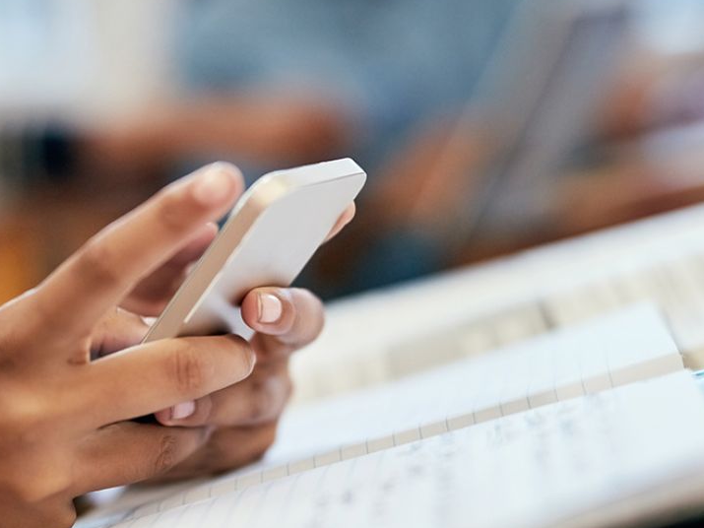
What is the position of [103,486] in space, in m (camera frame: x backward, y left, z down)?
(-0.38, 0.08, 0.07)

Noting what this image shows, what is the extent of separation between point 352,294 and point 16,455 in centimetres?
108

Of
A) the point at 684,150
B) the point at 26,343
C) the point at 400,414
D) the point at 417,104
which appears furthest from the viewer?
the point at 417,104

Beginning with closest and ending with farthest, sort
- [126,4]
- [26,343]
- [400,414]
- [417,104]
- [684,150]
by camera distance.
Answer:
[26,343] → [400,414] → [684,150] → [417,104] → [126,4]

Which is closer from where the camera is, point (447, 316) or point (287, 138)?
point (447, 316)

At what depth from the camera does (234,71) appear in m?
2.07

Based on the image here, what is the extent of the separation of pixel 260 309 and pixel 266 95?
1.55 meters

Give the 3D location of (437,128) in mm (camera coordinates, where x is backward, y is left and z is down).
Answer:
(-1697, -115, -182)

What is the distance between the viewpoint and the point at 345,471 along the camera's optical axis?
0.38 meters

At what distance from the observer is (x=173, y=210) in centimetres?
33

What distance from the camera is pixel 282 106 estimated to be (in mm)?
1689

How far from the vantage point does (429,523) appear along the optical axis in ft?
0.97

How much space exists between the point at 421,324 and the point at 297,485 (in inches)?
9.0

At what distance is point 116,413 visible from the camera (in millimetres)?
361

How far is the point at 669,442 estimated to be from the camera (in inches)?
11.5

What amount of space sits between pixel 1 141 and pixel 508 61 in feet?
2.04

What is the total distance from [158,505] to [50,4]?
3.05 meters

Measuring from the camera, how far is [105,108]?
3.17 meters

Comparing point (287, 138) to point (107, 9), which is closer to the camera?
point (287, 138)

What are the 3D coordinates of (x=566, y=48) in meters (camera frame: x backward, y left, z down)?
(-1.27, -0.21, -0.21)

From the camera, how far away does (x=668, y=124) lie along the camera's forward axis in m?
1.86

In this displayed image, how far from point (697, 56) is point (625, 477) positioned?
10.1 ft

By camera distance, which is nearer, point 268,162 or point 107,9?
point 268,162
